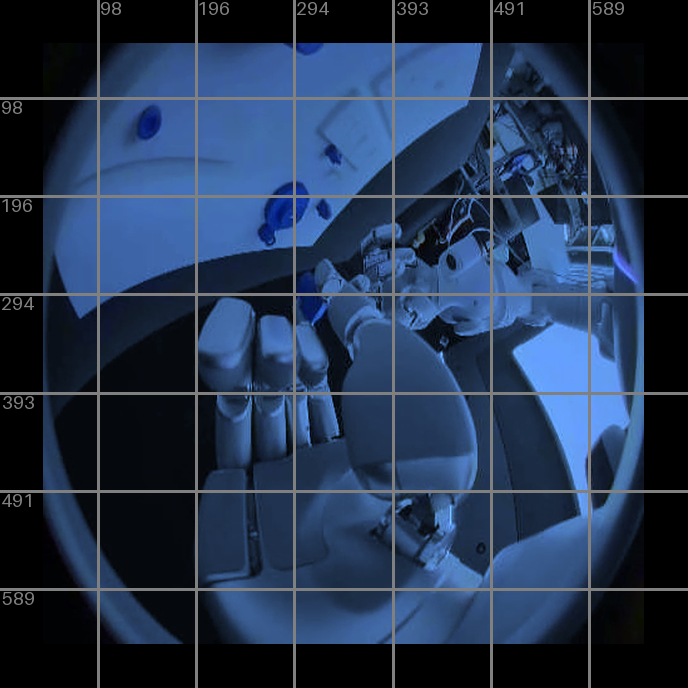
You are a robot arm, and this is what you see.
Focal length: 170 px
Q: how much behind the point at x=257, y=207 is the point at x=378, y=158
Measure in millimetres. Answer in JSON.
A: {"answer_mm": 41}
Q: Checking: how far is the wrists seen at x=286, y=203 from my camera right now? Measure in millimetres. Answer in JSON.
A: {"answer_mm": 166}
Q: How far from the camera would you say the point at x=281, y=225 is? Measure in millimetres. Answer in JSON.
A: {"answer_mm": 185}
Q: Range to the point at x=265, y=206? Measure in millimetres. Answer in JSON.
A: {"answer_mm": 164}
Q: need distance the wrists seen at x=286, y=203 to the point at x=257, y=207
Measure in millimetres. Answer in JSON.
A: {"answer_mm": 34}
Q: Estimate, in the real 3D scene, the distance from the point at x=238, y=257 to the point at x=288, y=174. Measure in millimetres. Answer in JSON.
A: {"answer_mm": 134}
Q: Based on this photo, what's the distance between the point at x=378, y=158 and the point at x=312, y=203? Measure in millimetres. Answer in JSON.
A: {"answer_mm": 119}
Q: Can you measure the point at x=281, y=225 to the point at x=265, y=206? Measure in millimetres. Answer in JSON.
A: {"answer_mm": 28}
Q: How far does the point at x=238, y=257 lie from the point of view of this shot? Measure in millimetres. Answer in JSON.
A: {"answer_mm": 222}
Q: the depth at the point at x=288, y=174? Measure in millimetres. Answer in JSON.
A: {"answer_mm": 143}
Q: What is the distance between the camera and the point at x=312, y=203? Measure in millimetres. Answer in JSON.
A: {"answer_mm": 221}
